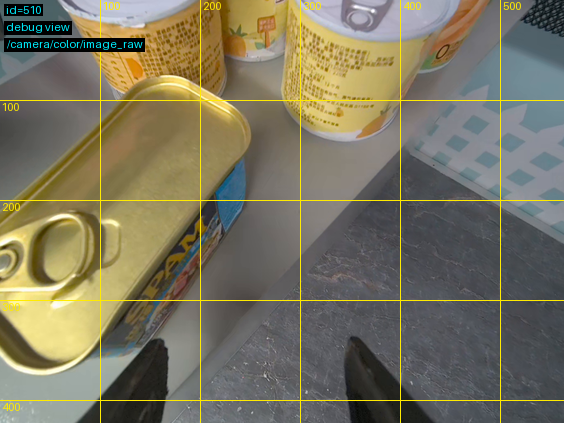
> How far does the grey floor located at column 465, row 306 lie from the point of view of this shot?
19.6 inches.
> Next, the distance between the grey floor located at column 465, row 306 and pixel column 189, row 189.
21.5 inches.
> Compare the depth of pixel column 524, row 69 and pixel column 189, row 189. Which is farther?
Pixel column 524, row 69.
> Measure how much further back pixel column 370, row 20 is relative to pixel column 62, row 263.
1.5 inches.
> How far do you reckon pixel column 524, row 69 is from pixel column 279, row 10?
18.1 inches.
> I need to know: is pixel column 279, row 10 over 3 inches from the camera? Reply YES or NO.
YES.
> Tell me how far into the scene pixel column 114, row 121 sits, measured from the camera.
3.9 inches.
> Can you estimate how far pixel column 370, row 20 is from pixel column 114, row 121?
4.4 inches.
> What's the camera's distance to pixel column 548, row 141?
19.3 inches.
